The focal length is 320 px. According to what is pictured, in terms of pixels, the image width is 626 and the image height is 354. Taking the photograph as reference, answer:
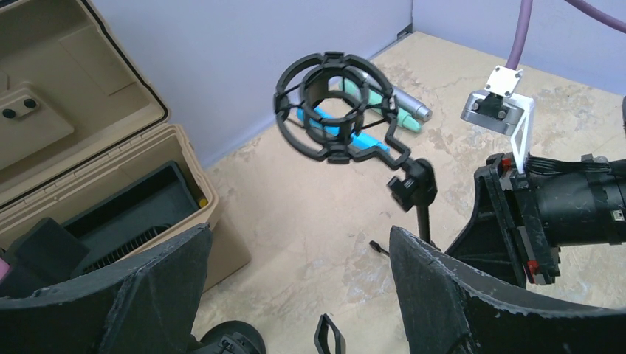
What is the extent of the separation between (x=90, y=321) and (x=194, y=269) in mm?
57

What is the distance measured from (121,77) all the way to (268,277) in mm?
392

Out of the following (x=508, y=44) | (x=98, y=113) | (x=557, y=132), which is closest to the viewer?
(x=98, y=113)

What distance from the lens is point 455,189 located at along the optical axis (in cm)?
53.4

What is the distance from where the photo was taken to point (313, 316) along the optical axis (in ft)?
1.501

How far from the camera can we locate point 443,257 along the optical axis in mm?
102

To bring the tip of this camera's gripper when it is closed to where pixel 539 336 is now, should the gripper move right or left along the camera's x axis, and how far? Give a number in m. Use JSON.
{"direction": "right", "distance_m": 0.044}

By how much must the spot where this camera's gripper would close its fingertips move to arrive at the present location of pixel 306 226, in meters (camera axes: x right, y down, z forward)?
(-0.012, 0.058, 0.408)

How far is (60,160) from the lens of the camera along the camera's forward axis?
0.508m

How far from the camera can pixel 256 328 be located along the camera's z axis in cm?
46.5

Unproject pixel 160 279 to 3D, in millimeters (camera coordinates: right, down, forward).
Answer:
(-49, 31, 97)

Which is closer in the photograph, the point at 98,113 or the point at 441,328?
the point at 441,328

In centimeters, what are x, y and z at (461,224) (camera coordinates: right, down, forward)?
(22.4, 7.0, 49.3)

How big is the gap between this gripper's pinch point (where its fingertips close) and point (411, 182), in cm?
13.9

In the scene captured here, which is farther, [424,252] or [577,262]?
[577,262]

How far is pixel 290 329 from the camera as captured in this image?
453 mm

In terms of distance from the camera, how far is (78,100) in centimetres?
48.3

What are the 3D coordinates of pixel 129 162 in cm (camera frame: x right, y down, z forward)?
(-31.4, -2.9, 52.4)

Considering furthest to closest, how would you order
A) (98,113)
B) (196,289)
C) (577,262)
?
(98,113), (577,262), (196,289)

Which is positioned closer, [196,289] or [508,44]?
[196,289]

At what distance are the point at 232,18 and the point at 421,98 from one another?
42.2 cm

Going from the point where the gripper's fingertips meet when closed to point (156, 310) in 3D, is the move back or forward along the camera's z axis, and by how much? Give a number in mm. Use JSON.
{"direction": "back", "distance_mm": 53}

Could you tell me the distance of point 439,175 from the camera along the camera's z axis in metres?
0.558

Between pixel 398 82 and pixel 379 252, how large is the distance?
434 mm

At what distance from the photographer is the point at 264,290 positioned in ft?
1.636

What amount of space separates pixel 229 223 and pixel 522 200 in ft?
1.205

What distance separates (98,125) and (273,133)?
33.9 cm
